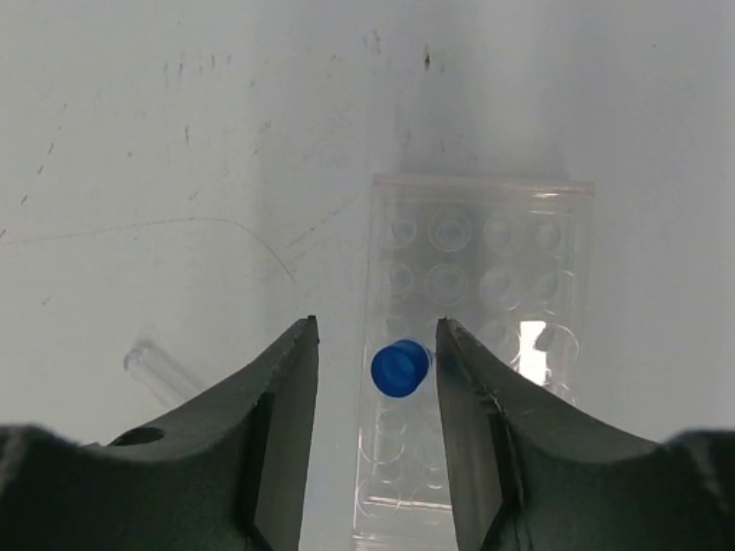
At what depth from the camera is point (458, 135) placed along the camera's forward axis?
0.23 metres

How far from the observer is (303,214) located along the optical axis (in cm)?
23.5

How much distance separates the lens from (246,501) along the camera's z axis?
0.07m

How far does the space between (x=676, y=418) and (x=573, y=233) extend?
8.1 centimetres

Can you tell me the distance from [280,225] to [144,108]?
8.2cm

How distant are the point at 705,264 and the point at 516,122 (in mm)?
91

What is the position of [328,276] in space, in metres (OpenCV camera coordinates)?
(-0.016, 0.000, 0.234)

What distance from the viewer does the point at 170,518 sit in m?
0.05

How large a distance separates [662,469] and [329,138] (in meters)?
0.21

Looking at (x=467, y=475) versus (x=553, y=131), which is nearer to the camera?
(x=467, y=475)

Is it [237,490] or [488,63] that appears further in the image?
[488,63]

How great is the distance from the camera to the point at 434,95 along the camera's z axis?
0.744 feet

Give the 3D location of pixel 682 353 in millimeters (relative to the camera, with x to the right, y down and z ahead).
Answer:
(120, 30, 211)

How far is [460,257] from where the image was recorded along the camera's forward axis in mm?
225

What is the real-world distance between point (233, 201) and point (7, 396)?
5.48 inches

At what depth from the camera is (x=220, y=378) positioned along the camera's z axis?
241 millimetres

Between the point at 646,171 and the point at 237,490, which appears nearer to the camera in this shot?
the point at 237,490

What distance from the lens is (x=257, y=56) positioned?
0.24 m

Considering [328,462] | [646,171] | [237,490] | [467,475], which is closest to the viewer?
[237,490]

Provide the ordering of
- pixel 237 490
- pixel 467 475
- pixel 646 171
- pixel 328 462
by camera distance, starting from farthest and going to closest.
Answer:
pixel 328 462, pixel 646 171, pixel 467 475, pixel 237 490

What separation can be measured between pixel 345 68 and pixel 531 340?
0.14 m

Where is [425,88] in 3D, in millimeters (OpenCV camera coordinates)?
(24, -77, 227)

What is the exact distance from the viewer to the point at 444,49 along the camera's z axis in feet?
0.74
